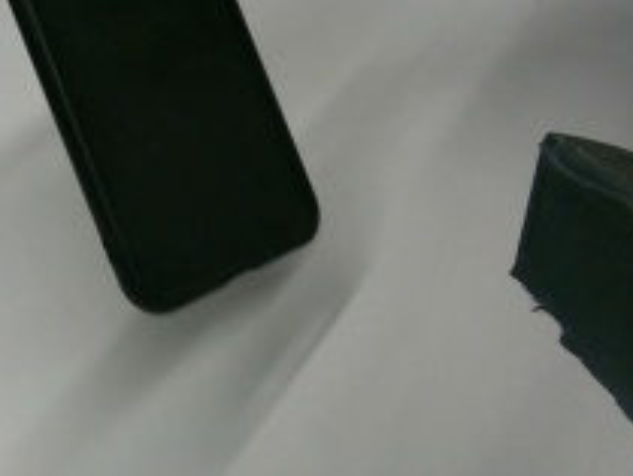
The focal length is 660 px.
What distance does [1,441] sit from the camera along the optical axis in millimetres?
206

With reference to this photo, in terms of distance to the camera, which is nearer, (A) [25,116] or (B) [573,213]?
(B) [573,213]

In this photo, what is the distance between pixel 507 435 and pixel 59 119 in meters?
0.161

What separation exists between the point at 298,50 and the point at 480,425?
8.42 inches

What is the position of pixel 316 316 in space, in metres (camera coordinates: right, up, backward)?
(-0.001, -0.027, -0.238)

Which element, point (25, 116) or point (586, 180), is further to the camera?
point (25, 116)

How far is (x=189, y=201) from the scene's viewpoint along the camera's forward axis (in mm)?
202

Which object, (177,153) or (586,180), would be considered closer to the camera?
(586,180)

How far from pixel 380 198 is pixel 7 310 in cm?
15.4

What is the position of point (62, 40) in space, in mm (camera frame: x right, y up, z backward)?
(-74, 57, -179)

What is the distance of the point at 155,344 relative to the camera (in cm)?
23.1

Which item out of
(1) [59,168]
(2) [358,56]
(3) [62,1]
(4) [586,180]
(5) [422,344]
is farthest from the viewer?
(2) [358,56]

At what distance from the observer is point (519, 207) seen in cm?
27.1

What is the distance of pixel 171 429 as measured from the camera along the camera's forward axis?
21.1 centimetres

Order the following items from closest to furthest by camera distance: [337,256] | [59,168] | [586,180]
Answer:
[586,180], [337,256], [59,168]

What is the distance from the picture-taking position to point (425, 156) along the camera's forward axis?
291 millimetres

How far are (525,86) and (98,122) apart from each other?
21.1cm

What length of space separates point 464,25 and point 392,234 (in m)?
0.151

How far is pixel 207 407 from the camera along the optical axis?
21.5 cm

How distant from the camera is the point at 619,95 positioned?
31.3cm

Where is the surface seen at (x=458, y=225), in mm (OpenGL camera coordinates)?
(53, 5, -265)

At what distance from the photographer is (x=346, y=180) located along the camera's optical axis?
0.282 meters

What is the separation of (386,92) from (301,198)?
111mm
